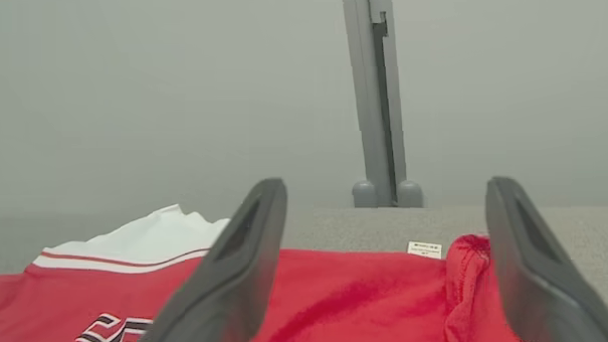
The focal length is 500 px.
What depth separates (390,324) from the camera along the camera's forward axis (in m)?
0.286

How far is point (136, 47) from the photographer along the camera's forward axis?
803 millimetres

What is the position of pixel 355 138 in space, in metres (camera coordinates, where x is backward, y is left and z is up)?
(-0.760, -0.079, 0.051)

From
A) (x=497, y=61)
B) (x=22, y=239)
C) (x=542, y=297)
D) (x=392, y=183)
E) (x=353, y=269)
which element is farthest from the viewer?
(x=392, y=183)

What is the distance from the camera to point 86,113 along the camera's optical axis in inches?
34.71

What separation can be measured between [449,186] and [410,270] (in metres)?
0.448

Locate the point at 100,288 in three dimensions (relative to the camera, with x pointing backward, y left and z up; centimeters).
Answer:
(-38.2, 14.3, -8.3)

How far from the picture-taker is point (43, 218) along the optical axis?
571mm

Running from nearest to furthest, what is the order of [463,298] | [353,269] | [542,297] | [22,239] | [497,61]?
[542,297] < [463,298] < [353,269] < [22,239] < [497,61]

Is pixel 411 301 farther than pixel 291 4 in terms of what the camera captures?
No

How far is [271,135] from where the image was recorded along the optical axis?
2.623ft

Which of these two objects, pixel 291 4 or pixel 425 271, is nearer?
pixel 425 271

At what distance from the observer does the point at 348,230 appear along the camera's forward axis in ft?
1.383

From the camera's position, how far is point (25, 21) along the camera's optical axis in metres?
0.841

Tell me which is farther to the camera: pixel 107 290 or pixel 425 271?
pixel 107 290

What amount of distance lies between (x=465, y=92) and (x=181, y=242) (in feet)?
1.438

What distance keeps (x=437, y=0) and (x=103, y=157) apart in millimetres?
622

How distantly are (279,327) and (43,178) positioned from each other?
0.826 m

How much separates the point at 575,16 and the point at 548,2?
0.130 ft

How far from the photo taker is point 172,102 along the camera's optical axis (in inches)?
32.52

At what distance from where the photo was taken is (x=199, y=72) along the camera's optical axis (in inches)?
31.09

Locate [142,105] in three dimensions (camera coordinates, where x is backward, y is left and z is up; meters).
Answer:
(-0.844, 0.258, 0.108)

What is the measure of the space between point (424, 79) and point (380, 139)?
4.64 inches
